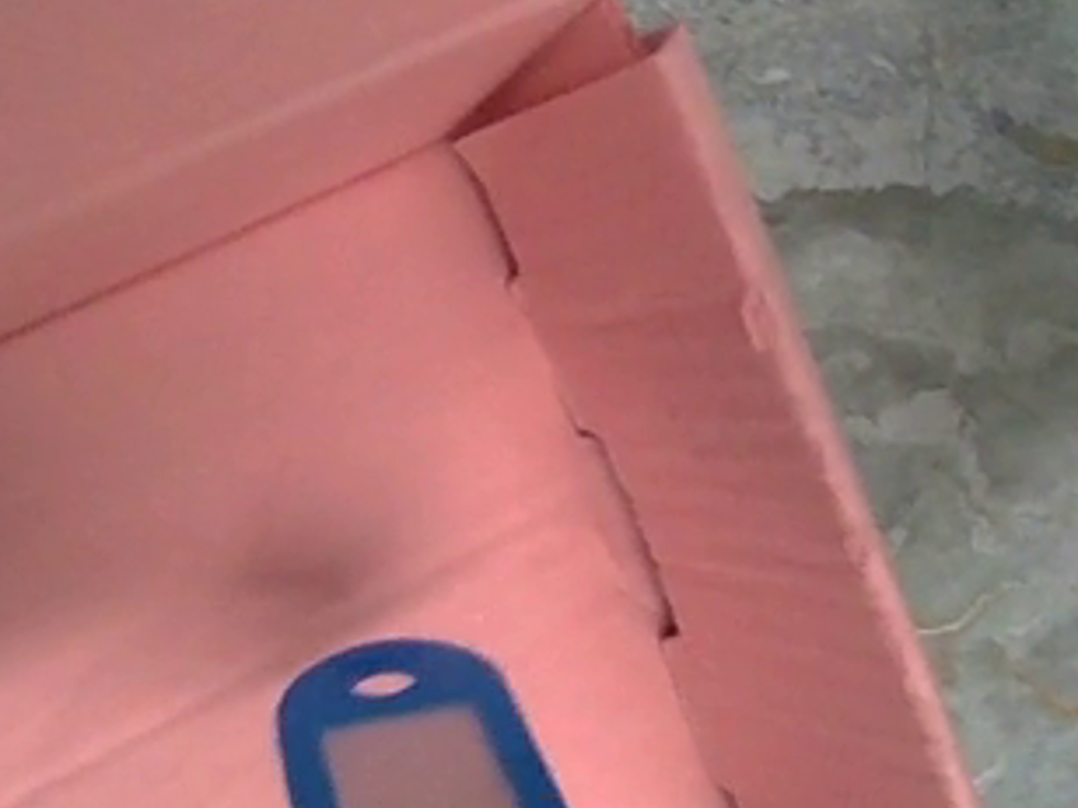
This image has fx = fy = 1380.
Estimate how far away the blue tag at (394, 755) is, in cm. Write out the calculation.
Real size ≈ 2.2 cm
Endpoints: (283, 775), (528, 733)
Size in pixels = √((528 - 283)² + (775 - 733)²) = 249 px
Depth = focal length · real size / size in pixels = 1380 · 2.2 / 249 = 12.2 cm
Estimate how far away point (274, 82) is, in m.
0.101
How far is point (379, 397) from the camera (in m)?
0.148
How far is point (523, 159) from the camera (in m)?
0.135
